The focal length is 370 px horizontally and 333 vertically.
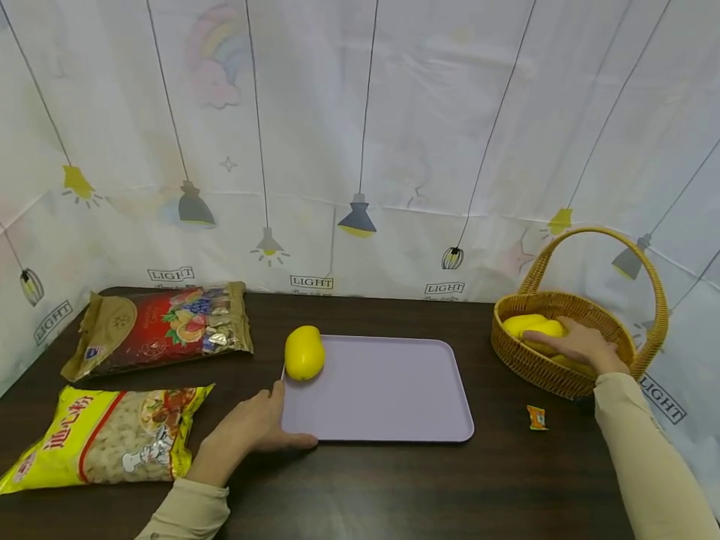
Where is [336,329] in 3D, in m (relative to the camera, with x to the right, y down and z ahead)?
(-0.050, 0.148, 0.828)

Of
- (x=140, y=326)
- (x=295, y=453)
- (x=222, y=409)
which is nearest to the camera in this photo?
(x=295, y=453)

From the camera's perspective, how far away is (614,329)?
672 mm

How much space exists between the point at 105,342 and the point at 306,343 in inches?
13.35

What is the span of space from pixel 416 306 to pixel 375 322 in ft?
0.36

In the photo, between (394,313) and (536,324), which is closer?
(536,324)

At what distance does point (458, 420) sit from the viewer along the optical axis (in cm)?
55.6

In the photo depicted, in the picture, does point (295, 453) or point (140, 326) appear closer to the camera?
point (295, 453)

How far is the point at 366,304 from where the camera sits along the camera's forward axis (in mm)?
900

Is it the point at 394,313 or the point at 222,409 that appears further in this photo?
the point at 394,313

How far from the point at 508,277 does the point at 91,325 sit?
0.81 m

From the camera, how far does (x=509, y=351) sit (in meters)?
0.65

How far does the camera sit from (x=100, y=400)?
1.783 feet

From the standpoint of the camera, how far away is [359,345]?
690 millimetres

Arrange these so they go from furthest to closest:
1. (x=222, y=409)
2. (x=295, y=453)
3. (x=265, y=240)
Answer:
(x=265, y=240) > (x=222, y=409) > (x=295, y=453)

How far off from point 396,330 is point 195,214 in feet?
1.62

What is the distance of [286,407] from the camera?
58.6 centimetres

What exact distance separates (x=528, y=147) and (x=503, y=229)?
0.574 ft

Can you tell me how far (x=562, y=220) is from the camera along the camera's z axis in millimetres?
675

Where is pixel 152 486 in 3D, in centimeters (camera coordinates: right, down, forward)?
(-26.5, 30.8, 49.1)

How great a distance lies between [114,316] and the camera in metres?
0.71

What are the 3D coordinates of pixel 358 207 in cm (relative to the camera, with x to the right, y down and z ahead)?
(-0.1, -12.6, 66.8)

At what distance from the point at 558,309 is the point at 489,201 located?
0.33m
